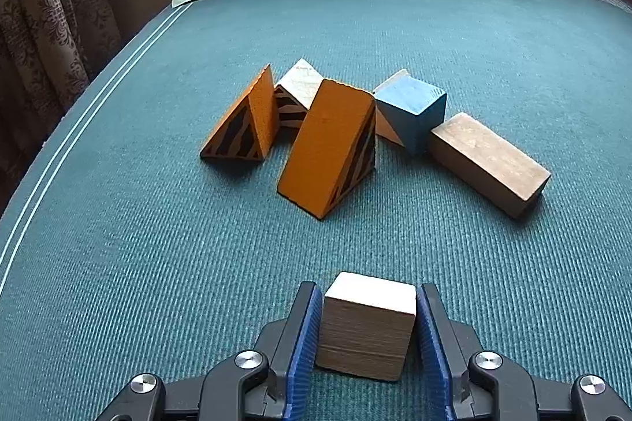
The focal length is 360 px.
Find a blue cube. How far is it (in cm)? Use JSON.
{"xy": [413, 109], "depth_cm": 16.4}
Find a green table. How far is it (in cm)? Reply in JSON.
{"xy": [597, 328], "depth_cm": 11.8}
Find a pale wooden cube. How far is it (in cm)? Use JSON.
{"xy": [367, 332], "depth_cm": 10.9}
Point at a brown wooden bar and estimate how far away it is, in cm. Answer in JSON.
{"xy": [488, 162], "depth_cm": 16.0}
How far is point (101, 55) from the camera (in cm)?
51.7
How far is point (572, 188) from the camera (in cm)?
16.8
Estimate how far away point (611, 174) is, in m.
0.174
